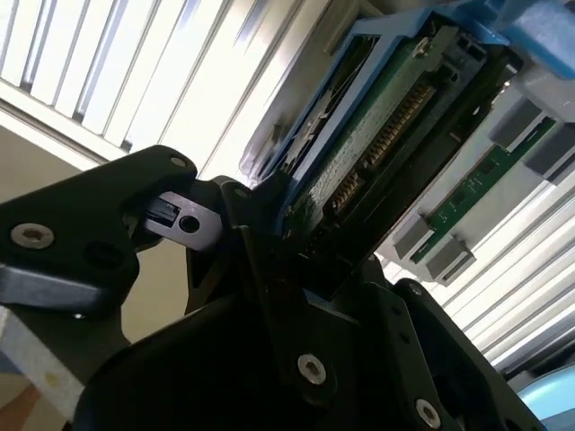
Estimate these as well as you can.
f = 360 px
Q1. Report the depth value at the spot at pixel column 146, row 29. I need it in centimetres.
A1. About 24.2 cm from the camera.

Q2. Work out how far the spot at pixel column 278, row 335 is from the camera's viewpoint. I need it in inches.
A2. Roughly 2.8 in from the viewpoint.

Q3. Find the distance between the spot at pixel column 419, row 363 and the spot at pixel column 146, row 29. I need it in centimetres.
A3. 26.0 cm or so.

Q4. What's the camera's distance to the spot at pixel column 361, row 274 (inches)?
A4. Depth: 4.6 in.

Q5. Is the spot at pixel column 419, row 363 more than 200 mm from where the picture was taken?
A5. nope

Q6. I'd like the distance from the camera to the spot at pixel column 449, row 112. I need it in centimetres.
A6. Roughly 9.2 cm.

